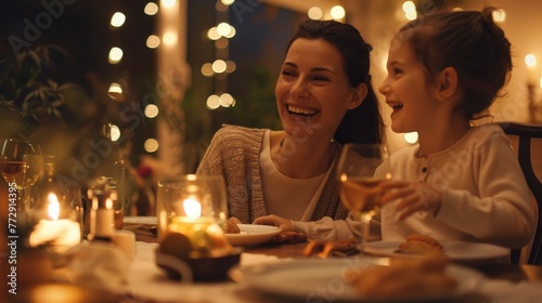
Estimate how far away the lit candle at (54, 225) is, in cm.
115.8
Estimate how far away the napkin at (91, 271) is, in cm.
85.6
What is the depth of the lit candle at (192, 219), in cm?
98.8
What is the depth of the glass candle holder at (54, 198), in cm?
116.8
